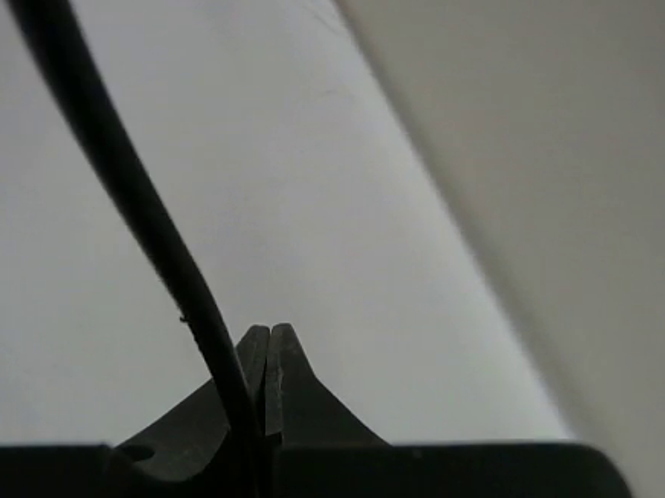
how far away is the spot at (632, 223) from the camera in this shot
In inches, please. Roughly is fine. about 20 inches
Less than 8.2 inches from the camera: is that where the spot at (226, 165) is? no
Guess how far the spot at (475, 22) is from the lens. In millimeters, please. about 555 millimeters
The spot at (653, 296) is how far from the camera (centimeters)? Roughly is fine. about 51 centimeters
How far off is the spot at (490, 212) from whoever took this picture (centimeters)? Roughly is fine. about 61 centimeters
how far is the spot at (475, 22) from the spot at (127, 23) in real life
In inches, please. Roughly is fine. about 12 inches
